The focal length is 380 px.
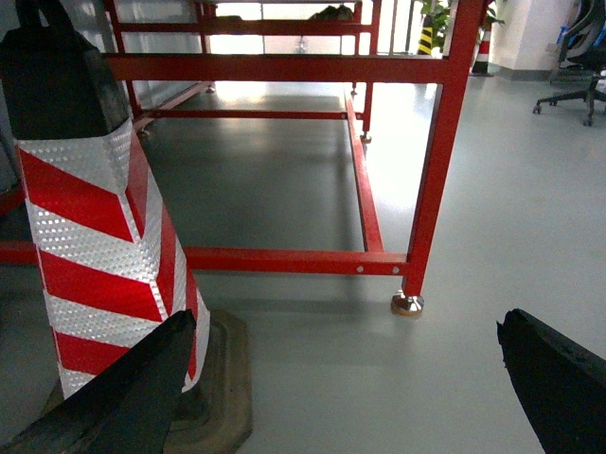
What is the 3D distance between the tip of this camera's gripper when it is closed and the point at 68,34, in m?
0.47

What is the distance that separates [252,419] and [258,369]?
121 millimetres

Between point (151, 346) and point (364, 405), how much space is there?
70.5 centimetres

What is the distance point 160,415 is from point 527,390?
0.277 ft

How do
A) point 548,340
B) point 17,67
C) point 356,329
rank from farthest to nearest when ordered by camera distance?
1. point 356,329
2. point 17,67
3. point 548,340

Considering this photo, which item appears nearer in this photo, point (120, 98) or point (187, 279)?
point (120, 98)

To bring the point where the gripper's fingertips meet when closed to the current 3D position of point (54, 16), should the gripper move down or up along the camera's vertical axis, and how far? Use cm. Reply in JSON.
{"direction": "up", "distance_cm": 25.2}

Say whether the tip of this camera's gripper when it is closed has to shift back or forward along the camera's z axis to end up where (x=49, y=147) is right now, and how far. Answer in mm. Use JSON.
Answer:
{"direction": "forward", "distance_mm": 330}

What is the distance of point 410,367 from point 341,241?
0.49 metres

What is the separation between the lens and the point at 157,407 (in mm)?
81

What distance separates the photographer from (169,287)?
0.57m

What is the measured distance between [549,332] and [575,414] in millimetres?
19

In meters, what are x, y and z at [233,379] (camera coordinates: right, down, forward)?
(-0.146, 0.275, 0.720)

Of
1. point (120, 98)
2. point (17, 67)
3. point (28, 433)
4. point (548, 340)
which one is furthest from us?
point (120, 98)

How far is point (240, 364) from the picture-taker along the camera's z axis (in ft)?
2.47

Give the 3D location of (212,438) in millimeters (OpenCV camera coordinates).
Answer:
(-161, 336, 625)

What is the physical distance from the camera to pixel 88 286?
50.6 centimetres

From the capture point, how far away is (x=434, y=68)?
60.7 cm

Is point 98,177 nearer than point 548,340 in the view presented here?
No

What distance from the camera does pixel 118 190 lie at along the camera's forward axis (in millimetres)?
466

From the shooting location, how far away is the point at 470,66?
61.6 centimetres

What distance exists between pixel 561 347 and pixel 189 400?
25.31 inches

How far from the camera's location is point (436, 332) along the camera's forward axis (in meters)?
0.86

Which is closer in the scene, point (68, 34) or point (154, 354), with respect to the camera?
point (154, 354)

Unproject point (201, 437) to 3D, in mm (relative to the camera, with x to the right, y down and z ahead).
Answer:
(-180, 335, 625)

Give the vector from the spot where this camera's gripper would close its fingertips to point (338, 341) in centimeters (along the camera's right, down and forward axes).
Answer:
(5.3, 21.3, 73.7)

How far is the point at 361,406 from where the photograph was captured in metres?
0.71
